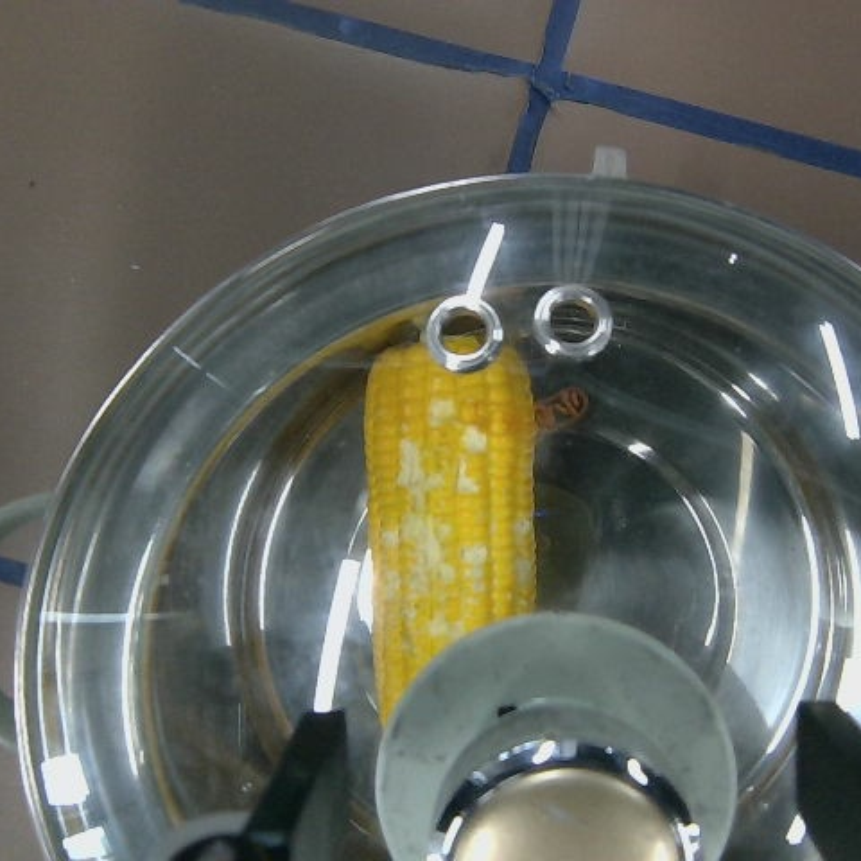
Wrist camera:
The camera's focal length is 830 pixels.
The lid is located 13.1 cm from the end effector's fingertips.
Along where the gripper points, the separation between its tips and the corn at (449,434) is 7.5 cm.
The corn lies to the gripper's left.
